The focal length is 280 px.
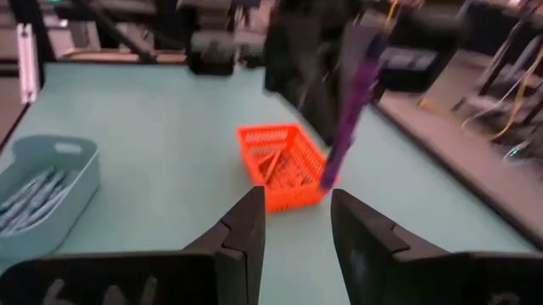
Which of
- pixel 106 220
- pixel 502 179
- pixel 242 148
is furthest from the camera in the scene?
pixel 502 179

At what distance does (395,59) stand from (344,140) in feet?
0.361

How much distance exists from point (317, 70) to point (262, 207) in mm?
94

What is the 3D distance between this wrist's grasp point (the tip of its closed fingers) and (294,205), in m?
0.288

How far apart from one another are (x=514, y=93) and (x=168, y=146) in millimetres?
3882

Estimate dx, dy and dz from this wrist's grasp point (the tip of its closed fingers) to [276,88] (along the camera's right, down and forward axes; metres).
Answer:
(-0.010, -0.064, 0.082)

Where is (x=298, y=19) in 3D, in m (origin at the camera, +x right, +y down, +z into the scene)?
(0.013, -0.080, 0.162)

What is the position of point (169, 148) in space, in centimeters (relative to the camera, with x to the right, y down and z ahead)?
(-18.4, -0.8, 47.0)

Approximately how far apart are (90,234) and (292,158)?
313 mm

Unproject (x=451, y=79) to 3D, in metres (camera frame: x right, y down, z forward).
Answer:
(2.599, -1.101, 4.014)

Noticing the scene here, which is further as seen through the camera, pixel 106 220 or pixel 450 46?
pixel 106 220

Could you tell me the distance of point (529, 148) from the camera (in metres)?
2.507

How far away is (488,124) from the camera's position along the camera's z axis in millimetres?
2879

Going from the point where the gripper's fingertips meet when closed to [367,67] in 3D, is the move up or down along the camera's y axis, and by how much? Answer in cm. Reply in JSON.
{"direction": "up", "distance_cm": 5.2}

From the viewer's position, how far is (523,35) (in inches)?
113.03

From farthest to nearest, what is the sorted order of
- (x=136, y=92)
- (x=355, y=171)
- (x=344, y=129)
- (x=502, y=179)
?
(x=502, y=179), (x=136, y=92), (x=355, y=171), (x=344, y=129)

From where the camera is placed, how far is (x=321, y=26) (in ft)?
0.579

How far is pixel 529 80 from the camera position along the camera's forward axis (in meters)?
2.703

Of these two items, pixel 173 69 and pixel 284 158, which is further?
pixel 173 69

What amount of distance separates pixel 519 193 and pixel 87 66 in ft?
8.697

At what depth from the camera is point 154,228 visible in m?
0.340

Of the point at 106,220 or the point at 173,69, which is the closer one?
the point at 106,220

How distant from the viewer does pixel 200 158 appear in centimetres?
46.5

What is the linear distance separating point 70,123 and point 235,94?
0.341 metres

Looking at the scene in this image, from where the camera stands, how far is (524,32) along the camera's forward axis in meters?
2.850

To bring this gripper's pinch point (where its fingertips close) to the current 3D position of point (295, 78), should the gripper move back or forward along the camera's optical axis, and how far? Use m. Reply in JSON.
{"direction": "forward", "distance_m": 0.064}

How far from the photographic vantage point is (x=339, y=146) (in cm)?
13.3
